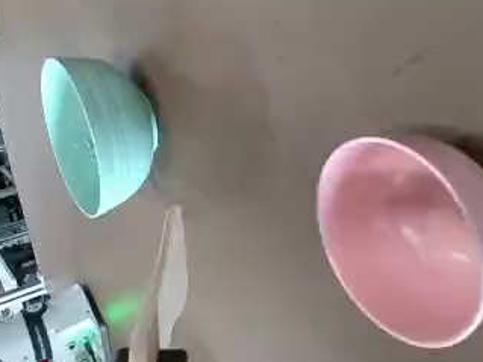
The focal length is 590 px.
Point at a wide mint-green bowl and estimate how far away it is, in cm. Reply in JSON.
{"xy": [100, 120], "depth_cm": 61.9}
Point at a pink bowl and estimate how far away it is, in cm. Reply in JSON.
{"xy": [417, 221], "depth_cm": 35.7}
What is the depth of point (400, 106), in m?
0.361
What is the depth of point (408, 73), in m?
0.347
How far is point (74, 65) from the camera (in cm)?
64.3
